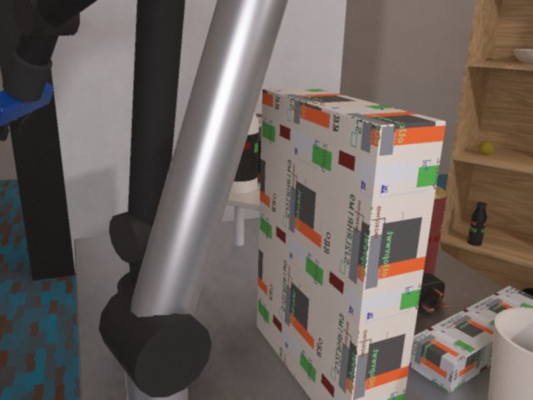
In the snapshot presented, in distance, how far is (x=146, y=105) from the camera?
19.43 inches

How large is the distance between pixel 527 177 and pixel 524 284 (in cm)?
40.6

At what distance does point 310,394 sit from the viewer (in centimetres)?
46.9

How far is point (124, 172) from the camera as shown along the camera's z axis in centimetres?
96.0

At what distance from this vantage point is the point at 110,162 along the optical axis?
37.21 inches

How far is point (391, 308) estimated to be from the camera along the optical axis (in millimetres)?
385

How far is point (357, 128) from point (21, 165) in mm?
1761

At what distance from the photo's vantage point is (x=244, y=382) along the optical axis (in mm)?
490

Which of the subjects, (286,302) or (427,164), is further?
(286,302)

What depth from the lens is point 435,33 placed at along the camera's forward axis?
3204mm

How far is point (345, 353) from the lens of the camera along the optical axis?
1.314 feet

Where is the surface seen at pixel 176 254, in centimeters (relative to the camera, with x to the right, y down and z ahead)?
(-5.5, 3.3, 30.1)

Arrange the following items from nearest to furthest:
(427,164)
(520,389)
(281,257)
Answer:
(427,164) → (520,389) → (281,257)

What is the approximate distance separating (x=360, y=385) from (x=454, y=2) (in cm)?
328.7

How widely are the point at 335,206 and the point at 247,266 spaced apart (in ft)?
1.164

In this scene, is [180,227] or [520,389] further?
[520,389]

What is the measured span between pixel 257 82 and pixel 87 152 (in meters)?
0.707

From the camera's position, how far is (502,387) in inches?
15.48

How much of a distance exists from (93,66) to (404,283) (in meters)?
0.713

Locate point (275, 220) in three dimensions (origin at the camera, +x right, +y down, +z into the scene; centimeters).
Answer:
(0.9, 2.0, 49.5)

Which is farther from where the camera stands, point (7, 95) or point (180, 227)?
point (7, 95)

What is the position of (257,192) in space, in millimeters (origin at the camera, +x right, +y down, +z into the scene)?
(-11, -9, 628)

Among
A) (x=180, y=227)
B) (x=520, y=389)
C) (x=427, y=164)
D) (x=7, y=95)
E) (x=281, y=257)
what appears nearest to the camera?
(x=180, y=227)
